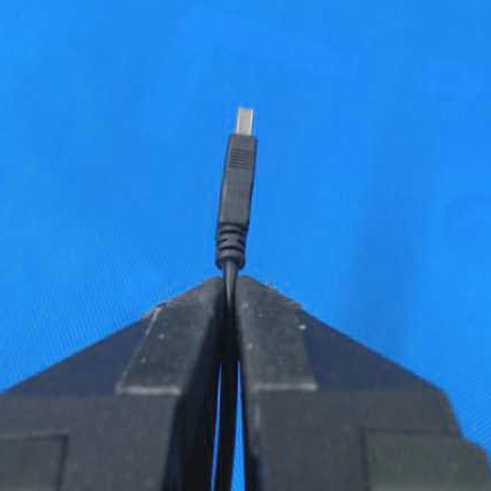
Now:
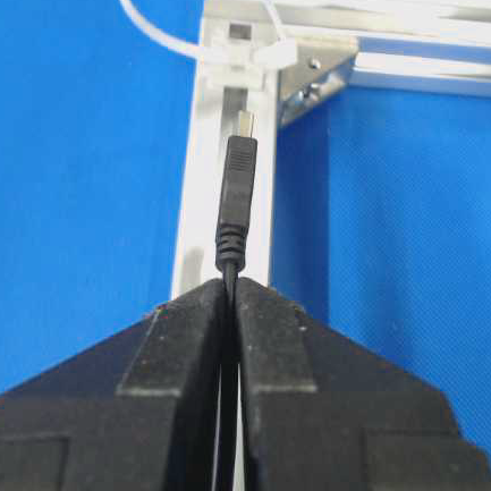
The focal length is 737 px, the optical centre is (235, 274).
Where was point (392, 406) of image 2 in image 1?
on the gripper
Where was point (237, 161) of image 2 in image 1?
moved
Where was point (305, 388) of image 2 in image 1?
on the gripper
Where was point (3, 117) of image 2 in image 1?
[390, 138]
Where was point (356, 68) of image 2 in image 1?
out of view
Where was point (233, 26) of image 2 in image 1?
out of view
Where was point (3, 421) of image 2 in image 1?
on the gripper
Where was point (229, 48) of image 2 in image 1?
out of view
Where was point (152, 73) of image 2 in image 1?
out of view
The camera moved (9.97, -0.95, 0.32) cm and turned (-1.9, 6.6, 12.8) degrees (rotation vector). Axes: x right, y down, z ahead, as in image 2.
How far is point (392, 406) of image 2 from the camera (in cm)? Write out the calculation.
Match in image 1: it moves with the camera, so can't triangulate
Depth by eye ≈ 8.0 cm
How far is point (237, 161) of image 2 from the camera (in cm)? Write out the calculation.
Match in image 1: it moved, so can't triangulate
Depth by eye ≈ 16.9 cm
